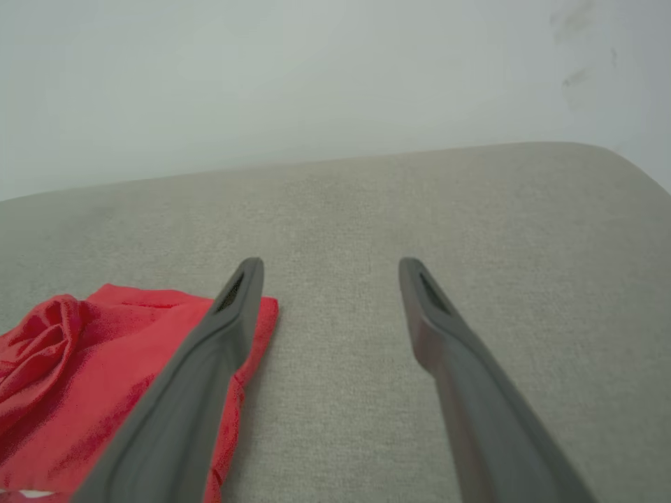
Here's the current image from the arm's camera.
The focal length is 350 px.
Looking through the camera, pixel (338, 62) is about 56 cm away.
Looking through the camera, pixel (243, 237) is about 37 cm away.
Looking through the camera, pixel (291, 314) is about 28 cm away.
